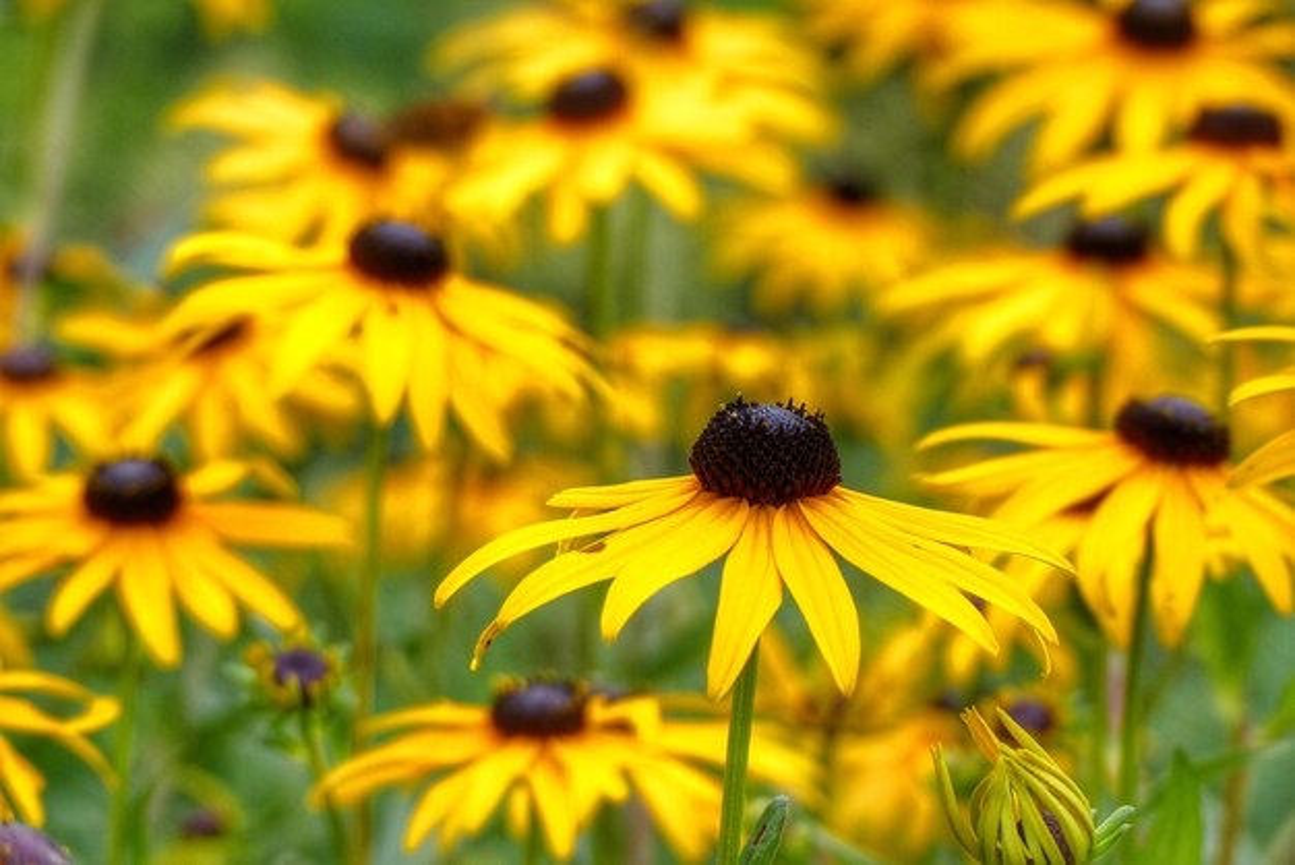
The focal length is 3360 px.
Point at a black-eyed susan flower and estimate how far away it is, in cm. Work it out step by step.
Pixel: (760, 547)
Opposite edges: (474, 553), (1064, 565)
Apparent span = sqrt((1064 - 474)^2 + (565 - 553)^2) = 590 px
Actual span ≈ 6.8 cm
Distance = focal length * actual span / apparent span = 3360 * 6.8 / 590 = 38.7 cm
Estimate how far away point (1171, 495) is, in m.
0.455
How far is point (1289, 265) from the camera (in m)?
0.585
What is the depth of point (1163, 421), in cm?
46.1
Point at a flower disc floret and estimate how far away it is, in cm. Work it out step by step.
Pixel: (766, 454)
Opposite edges: (694, 448), (838, 458)
Apparent span = sqrt((838 - 694)^2 + (458 - 448)^2) = 144 px
Actual span ≈ 1.7 cm
Distance = focal length * actual span / apparent span = 3360 * 1.7 / 144 = 39.7 cm
